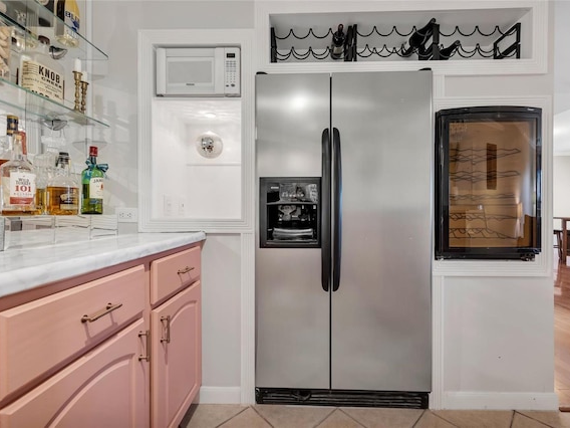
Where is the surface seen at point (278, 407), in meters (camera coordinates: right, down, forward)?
(-0.03, 1.11, 1.75)

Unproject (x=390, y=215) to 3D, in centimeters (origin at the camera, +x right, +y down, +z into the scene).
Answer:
(59, 1, 167)

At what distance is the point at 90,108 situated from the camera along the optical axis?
1.84 metres

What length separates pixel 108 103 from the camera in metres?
1.85

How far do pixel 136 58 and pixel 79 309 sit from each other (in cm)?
158

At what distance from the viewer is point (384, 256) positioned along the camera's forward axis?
1670mm

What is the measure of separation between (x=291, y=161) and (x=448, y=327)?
1.31 metres

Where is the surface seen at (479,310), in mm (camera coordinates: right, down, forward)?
(1122, 558, 1715)

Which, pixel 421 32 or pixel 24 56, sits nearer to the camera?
pixel 24 56

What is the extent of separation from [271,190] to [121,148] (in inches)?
37.0

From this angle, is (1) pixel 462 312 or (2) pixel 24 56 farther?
(1) pixel 462 312

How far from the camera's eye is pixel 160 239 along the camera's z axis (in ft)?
4.60

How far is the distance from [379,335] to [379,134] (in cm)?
112

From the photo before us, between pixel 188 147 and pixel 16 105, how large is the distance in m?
1.02

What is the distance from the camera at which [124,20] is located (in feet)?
6.07

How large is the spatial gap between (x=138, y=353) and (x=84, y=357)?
28 centimetres

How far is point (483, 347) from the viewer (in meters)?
1.71

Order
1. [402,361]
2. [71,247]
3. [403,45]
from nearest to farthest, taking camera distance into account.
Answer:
1. [71,247]
2. [402,361]
3. [403,45]

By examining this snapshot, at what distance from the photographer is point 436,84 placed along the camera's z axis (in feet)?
5.65

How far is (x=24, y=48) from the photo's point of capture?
53.5 inches

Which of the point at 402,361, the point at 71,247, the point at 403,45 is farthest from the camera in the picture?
the point at 403,45

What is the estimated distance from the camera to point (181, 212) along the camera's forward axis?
2.21 metres

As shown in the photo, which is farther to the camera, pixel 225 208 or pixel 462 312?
pixel 225 208
